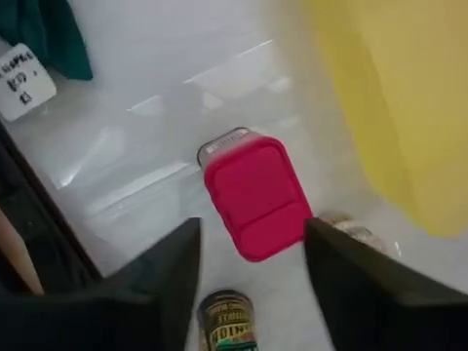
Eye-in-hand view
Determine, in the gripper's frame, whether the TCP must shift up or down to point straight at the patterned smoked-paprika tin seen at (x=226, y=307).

down

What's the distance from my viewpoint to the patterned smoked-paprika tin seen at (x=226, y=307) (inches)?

9.8

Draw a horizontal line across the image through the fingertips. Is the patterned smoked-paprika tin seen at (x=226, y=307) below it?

yes

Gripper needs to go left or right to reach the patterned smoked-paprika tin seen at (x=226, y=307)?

left

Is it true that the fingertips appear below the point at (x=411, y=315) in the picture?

no

